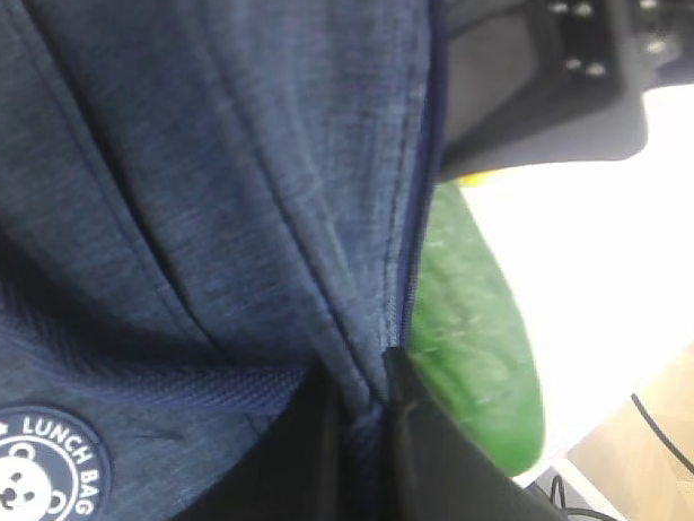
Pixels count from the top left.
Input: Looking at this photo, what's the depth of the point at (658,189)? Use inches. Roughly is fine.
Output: 14in
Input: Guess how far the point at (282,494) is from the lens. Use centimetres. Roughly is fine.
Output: 7cm
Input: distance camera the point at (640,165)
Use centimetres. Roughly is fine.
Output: 34cm
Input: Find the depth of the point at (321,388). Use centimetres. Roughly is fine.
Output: 10cm
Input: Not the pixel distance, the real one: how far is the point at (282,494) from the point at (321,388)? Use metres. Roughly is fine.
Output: 0.03m
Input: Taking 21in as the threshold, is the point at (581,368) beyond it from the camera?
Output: no
